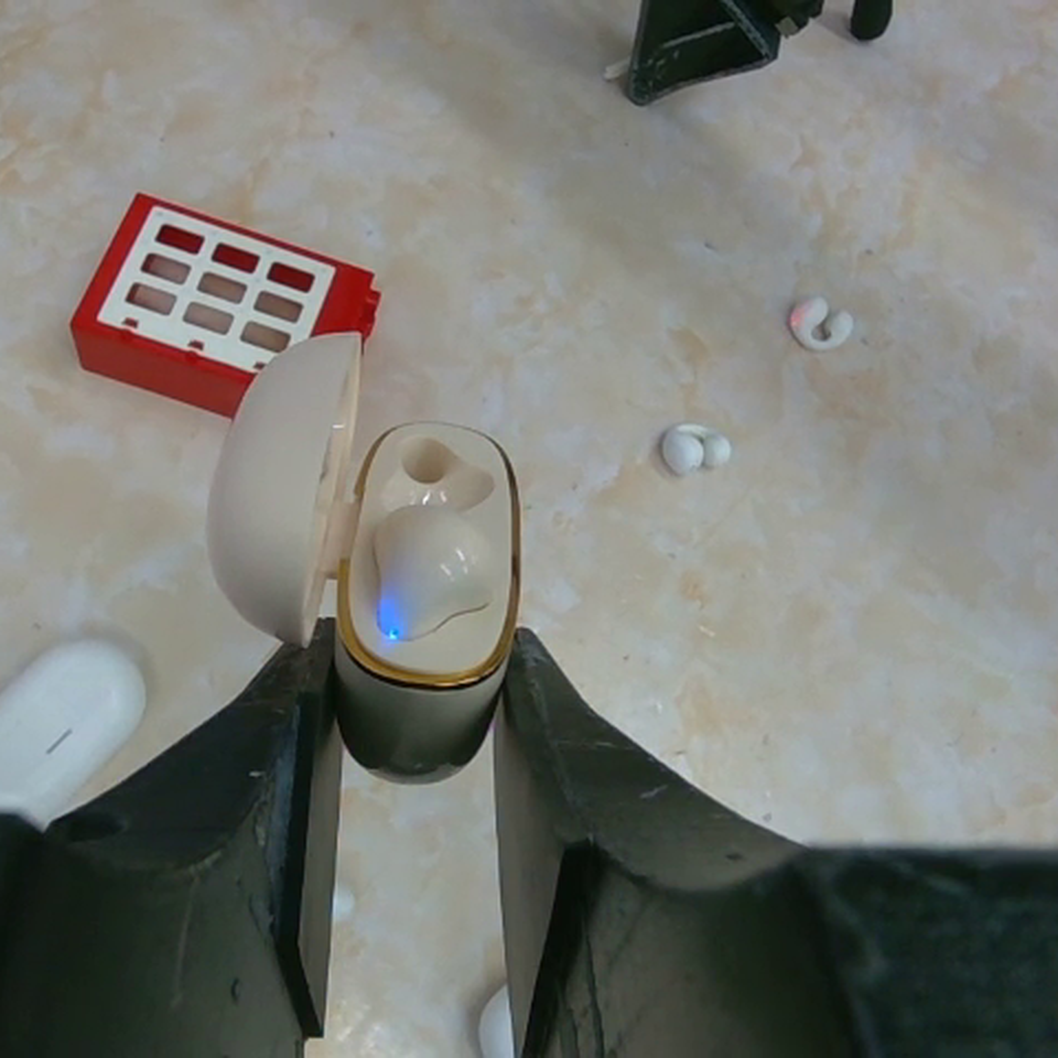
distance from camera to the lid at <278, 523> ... 11 cm
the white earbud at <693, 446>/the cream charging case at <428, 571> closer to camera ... The cream charging case
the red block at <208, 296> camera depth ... 35 cm
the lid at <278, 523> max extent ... 4 cm
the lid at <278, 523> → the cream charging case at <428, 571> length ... 2 cm
